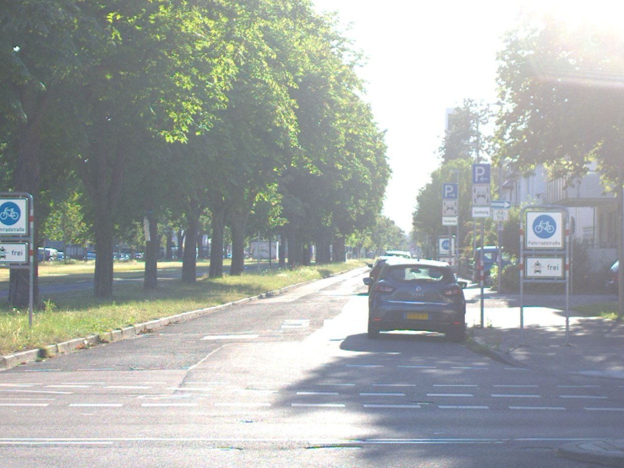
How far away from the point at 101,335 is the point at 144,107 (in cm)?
1152

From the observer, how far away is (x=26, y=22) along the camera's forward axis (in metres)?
24.8

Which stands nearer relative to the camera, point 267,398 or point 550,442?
point 550,442

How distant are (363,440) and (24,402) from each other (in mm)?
4788

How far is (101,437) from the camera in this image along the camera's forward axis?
1373cm

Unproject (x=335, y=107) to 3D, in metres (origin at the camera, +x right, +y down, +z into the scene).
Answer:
(0.93, -5.09, 69.27)

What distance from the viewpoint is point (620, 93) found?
3283cm

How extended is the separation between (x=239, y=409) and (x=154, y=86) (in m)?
25.0

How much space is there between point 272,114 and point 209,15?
18.7 meters

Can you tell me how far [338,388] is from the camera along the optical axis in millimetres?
19354

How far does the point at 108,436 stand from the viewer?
13818 millimetres

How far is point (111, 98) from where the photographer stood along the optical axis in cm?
4065

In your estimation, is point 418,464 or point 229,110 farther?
point 229,110

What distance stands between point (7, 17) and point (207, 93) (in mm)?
21634

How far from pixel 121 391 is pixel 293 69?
47.7 metres

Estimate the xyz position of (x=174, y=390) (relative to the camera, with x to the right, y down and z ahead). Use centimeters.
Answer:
(-150, 169, 1859)

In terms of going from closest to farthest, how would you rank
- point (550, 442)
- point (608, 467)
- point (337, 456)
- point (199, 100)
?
point (608, 467) < point (337, 456) < point (550, 442) < point (199, 100)

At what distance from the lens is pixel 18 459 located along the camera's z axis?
1196 centimetres

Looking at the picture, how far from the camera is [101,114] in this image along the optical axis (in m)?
39.6

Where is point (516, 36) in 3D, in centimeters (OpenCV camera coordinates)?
(506, -485, 4248)

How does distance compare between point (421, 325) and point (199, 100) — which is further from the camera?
point (199, 100)

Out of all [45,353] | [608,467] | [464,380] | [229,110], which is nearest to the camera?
[608,467]

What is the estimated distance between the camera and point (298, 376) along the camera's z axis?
821 inches
